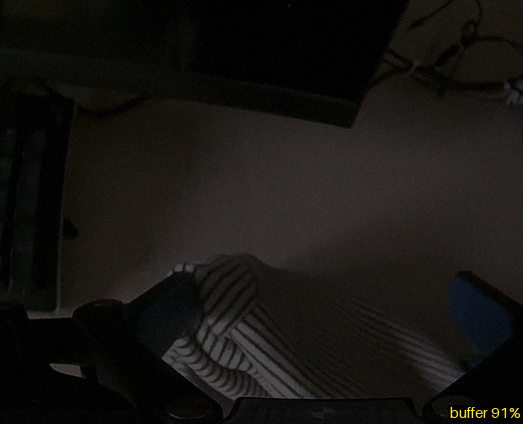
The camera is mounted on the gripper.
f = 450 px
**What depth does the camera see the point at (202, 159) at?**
33.5 centimetres from the camera.

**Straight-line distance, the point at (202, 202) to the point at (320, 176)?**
Just about 10.2 centimetres.

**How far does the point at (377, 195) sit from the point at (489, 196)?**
Approximately 14.1 centimetres.

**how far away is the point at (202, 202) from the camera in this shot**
Maybe 31.1 centimetres.

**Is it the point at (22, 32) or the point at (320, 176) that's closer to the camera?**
Pretty sure it's the point at (22, 32).

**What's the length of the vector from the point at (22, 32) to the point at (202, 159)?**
Approximately 16.8 centimetres.

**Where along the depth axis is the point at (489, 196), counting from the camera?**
It's about 41.6 centimetres away.

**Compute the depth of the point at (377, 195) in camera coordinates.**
The point at (377, 195) sits about 36.7 centimetres away.

